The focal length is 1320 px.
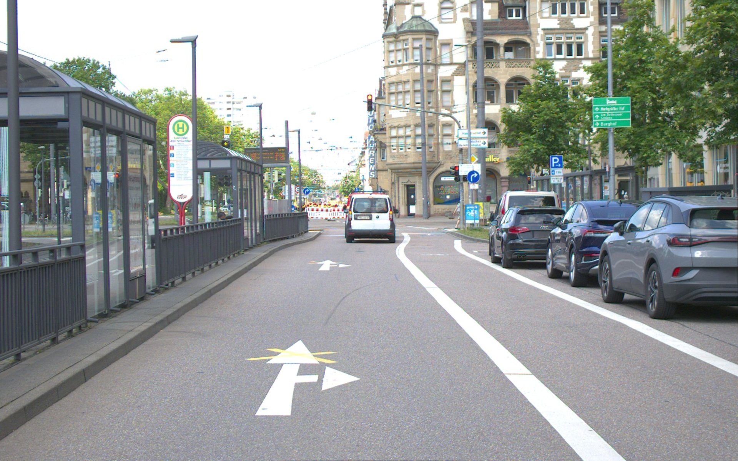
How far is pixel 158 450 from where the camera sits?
323 inches

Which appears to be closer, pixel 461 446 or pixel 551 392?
pixel 461 446

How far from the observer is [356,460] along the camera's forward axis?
307 inches

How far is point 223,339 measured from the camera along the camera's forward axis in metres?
14.4

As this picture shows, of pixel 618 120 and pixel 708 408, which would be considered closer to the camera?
pixel 708 408

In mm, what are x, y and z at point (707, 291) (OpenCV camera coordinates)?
(4230, 808, 16324)

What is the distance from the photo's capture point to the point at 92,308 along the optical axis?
45.9ft

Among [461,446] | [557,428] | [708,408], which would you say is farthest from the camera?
[708,408]

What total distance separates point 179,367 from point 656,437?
5026 mm

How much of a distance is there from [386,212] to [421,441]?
130 feet

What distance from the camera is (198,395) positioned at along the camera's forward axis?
10.3 m

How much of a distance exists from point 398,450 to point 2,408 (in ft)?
9.20

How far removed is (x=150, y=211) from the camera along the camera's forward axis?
17.9 meters

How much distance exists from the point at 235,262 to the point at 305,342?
15283 millimetres

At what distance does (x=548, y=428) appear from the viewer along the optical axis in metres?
8.75

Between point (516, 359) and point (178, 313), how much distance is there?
5257mm

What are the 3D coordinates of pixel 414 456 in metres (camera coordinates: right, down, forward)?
(0.29, 1.37, 7.86)

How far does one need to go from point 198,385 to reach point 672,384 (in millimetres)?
3935

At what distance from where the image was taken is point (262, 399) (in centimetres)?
1020

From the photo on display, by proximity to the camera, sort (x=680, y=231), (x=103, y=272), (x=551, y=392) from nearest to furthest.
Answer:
1. (x=551, y=392)
2. (x=103, y=272)
3. (x=680, y=231)

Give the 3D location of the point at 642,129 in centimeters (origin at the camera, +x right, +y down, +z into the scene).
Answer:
(813, -282, 3876)

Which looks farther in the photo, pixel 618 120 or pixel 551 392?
pixel 618 120

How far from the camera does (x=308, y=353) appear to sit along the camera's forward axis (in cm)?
1312
